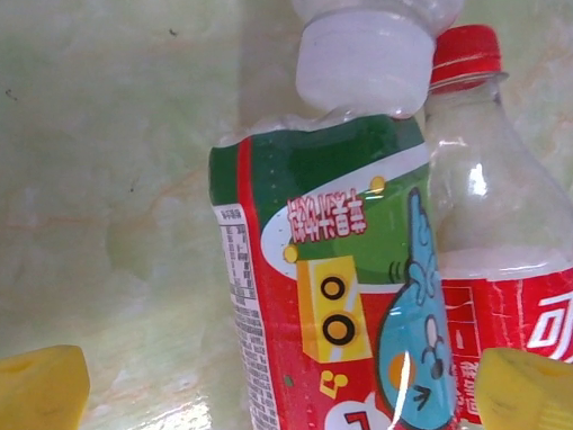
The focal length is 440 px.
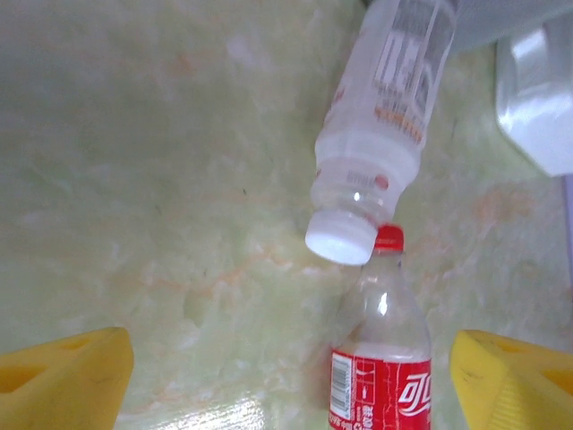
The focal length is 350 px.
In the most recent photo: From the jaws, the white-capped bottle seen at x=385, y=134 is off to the right as seen in the photo.
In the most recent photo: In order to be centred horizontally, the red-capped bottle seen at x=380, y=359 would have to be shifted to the left.
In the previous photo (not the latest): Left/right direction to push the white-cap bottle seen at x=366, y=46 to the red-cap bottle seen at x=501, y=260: right.
